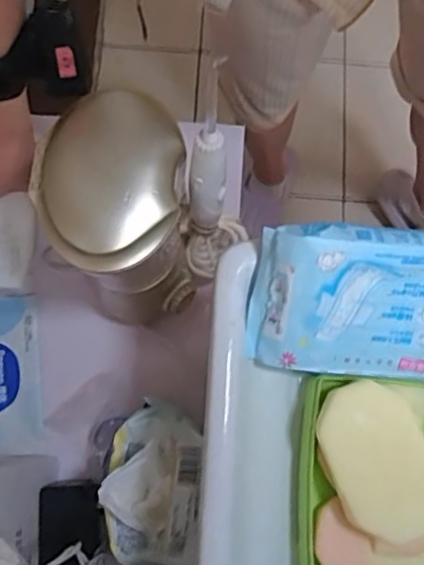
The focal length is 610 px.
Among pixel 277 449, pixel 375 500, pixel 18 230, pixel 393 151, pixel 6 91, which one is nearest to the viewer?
pixel 375 500

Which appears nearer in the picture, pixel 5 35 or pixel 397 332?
pixel 397 332

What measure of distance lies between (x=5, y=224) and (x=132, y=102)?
194 mm

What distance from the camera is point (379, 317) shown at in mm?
361

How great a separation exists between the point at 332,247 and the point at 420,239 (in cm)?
5.4

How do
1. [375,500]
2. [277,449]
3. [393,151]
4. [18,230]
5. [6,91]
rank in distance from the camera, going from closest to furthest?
[375,500], [277,449], [6,91], [18,230], [393,151]

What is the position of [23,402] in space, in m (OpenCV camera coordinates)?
(-0.172, 0.109, 0.556)

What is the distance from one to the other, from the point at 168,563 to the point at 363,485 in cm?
19.1

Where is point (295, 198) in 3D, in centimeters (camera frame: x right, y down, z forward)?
(16.1, -16.2, 116.0)

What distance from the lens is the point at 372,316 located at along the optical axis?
0.360 m

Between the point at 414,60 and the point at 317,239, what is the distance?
0.481m

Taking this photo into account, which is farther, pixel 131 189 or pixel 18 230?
pixel 18 230

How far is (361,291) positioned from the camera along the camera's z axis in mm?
355

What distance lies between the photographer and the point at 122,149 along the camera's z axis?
42.0 centimetres

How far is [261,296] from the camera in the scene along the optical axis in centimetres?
37.1

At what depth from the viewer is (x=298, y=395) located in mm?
399

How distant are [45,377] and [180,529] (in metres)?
0.193

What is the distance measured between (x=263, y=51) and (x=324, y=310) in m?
0.360

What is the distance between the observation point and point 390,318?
36.2 centimetres

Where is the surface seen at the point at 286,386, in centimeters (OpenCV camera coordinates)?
(4.9, 6.7, 39.5)

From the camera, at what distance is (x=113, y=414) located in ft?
1.787

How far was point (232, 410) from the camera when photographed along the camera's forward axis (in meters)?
0.365

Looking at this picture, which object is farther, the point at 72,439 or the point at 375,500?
the point at 72,439
